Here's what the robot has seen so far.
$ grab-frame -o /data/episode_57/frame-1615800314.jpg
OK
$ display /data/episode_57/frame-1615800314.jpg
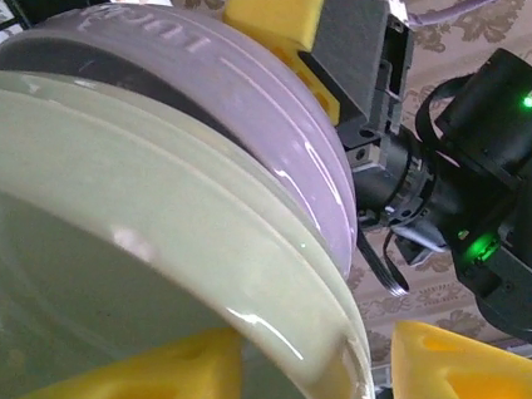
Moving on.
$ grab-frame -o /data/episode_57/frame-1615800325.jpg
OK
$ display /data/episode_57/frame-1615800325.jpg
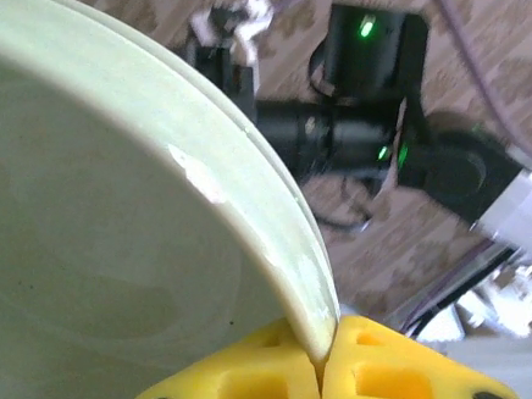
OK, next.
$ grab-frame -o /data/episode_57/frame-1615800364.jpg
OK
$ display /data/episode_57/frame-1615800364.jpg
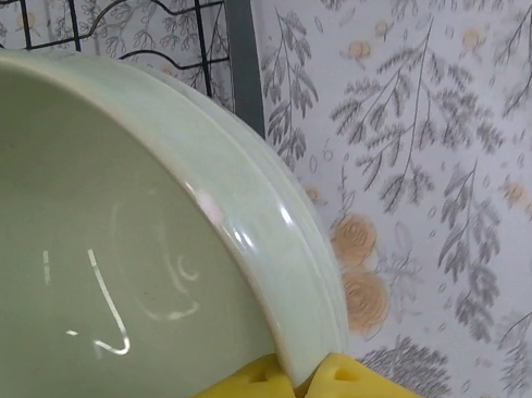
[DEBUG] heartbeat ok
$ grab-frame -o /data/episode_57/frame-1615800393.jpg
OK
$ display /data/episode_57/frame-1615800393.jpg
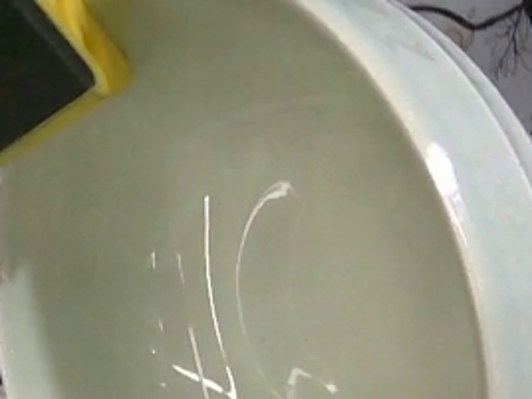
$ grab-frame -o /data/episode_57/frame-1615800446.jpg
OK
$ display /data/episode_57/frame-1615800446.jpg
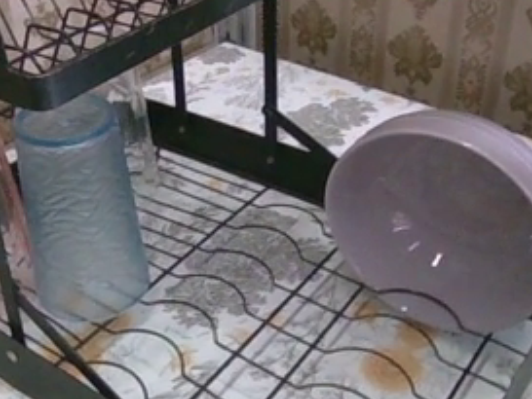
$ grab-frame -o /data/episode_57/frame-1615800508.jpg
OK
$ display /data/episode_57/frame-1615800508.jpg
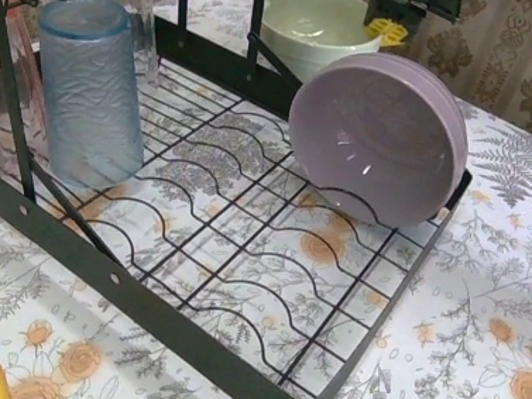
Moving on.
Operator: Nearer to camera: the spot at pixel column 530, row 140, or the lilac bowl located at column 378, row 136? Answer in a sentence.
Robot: Between the spot at pixel column 530, row 140 and the lilac bowl located at column 378, row 136, the one more in the foreground is the lilac bowl located at column 378, row 136.
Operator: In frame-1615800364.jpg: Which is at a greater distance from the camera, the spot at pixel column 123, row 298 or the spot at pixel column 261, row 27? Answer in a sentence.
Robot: Of the spot at pixel column 123, row 298 and the spot at pixel column 261, row 27, the camera is farther from the spot at pixel column 261, row 27.
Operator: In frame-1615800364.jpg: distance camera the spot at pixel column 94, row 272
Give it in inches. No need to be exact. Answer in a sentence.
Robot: Along the camera's viewing axis, the spot at pixel column 94, row 272 is 6 in out.
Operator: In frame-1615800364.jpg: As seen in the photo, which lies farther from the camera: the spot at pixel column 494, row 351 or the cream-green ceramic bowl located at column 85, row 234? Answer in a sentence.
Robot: Checking the spot at pixel column 494, row 351 against the cream-green ceramic bowl located at column 85, row 234, the farther from the camera turns out to be the spot at pixel column 494, row 351.
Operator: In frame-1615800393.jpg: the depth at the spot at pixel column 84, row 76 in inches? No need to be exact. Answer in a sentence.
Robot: Measured from the camera, the spot at pixel column 84, row 76 is 6 in away.
